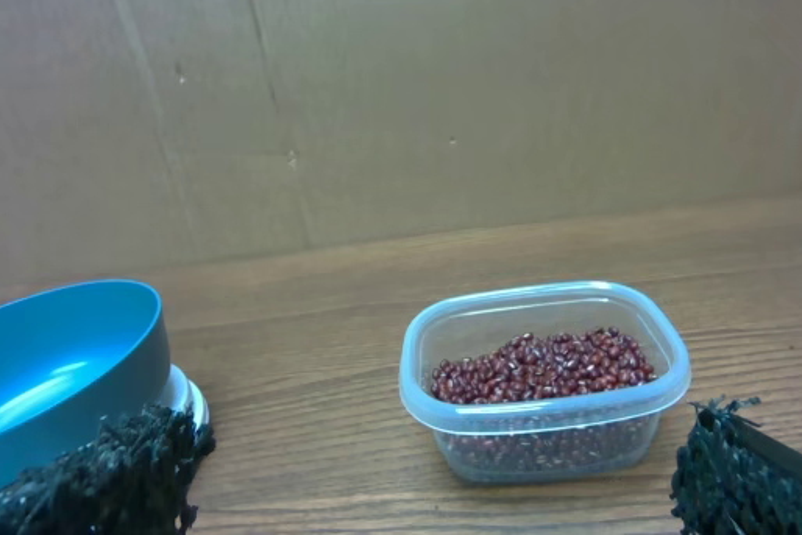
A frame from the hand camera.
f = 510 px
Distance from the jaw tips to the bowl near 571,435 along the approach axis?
5.1 inches.
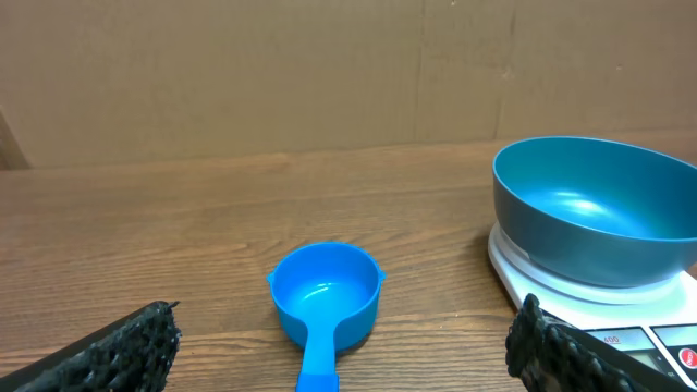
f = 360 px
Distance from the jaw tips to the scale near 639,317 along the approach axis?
5.0 inches.
